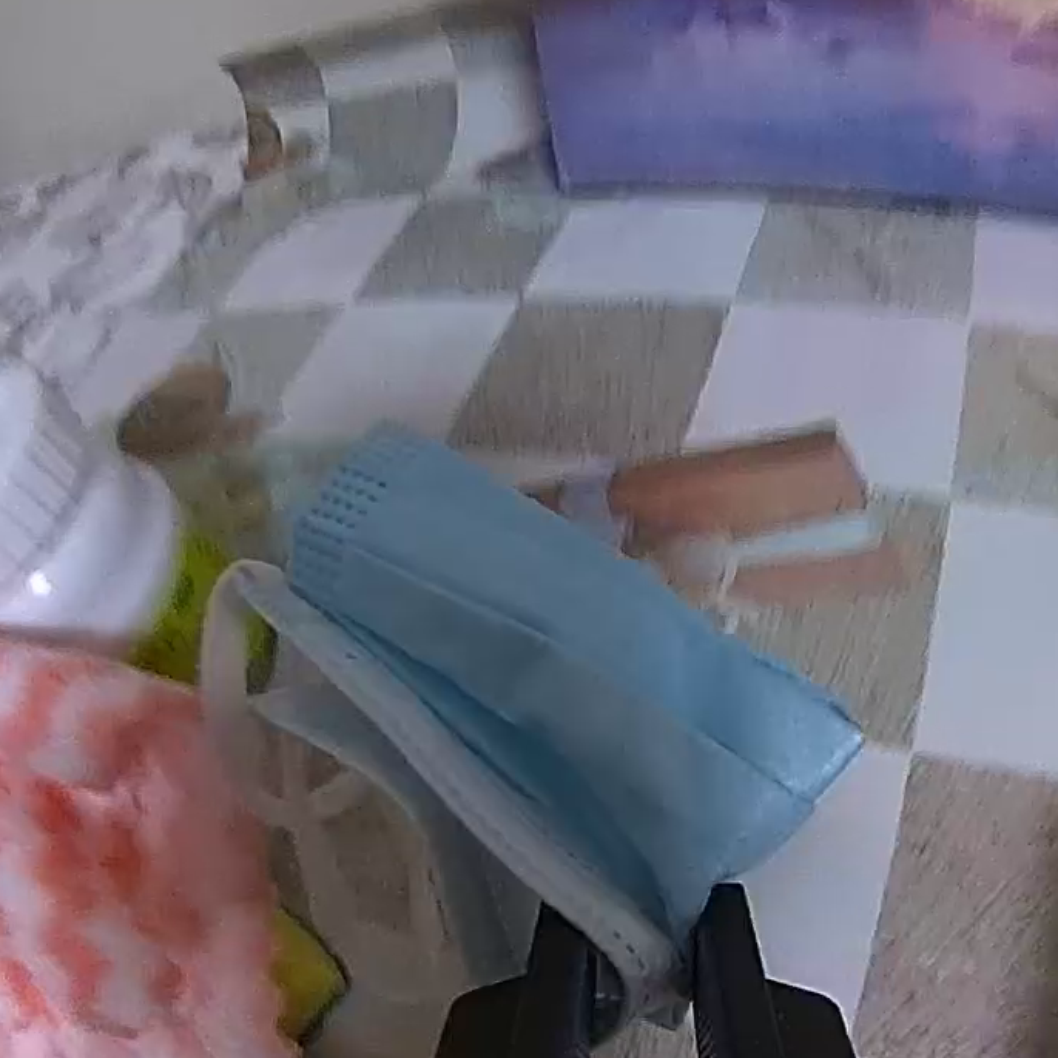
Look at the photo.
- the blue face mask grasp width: 1.6 inches
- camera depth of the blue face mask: 4.7 inches
